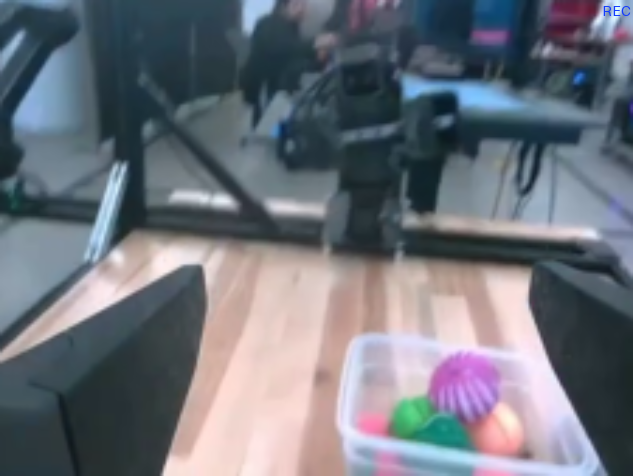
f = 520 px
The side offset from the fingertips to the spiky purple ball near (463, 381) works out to 97 millimeters to the right.
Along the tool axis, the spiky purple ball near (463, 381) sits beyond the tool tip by 217 millimeters.
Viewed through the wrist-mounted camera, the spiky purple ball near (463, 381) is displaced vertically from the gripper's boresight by 211 millimeters down.
